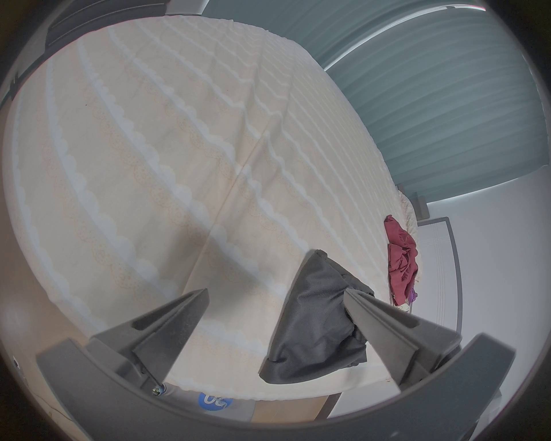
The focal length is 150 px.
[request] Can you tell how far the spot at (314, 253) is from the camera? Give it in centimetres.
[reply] 21.5 centimetres from the camera.
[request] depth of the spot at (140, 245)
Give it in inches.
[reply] Somewhere near 4.1 inches.
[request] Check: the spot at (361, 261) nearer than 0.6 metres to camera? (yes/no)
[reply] Yes.
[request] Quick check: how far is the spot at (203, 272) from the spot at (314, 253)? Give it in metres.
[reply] Somewhere around 0.153 metres.
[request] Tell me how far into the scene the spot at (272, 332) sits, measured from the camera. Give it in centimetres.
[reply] It's about 16.1 centimetres away.
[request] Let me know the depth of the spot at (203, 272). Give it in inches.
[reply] Around 5.2 inches.
